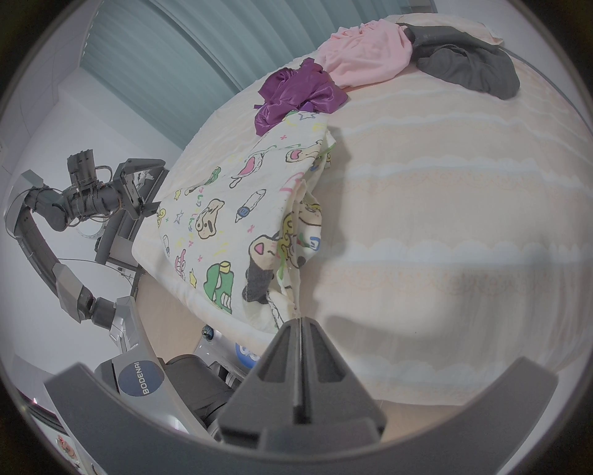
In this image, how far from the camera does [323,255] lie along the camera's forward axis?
0.412 feet

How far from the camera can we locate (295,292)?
99mm

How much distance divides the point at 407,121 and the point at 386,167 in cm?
8.0

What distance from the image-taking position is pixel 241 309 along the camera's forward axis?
9.7cm

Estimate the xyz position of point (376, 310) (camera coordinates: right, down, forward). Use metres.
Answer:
(0.053, 0.046, 0.092)

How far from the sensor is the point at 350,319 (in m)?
0.098

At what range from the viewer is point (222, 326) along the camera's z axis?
6.17 inches

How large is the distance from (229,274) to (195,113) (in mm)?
2380

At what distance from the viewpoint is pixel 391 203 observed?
11.3 centimetres

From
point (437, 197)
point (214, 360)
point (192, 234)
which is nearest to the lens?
point (437, 197)

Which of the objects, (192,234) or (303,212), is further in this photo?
(192,234)

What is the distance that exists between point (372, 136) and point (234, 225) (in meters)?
0.171

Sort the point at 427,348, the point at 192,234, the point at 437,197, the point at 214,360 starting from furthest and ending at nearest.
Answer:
the point at 214,360 > the point at 192,234 > the point at 437,197 > the point at 427,348

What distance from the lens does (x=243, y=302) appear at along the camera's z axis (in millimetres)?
96

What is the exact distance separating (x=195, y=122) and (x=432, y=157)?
2510 millimetres

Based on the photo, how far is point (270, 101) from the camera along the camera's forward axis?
23.3cm

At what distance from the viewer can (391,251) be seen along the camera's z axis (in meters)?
0.101

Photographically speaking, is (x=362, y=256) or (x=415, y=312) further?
(x=362, y=256)

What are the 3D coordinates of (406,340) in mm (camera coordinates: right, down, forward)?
(68, 63, 75)

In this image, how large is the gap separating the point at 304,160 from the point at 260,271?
90mm

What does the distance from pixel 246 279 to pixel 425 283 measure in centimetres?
11.4

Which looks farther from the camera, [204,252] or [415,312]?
[204,252]

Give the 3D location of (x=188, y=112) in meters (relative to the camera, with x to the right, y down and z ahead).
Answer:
(-1.335, -1.563, 1.439)
